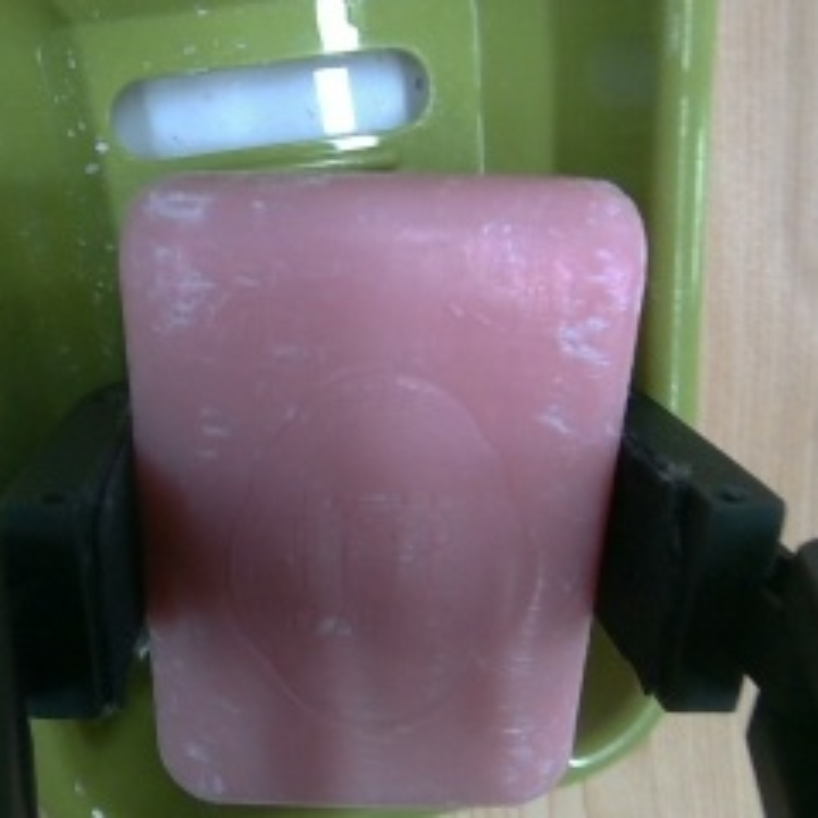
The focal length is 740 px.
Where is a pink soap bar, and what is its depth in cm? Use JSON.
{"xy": [383, 318], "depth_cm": 6.3}
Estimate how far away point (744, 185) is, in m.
0.12
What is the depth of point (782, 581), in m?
0.07
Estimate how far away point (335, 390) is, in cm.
6.5
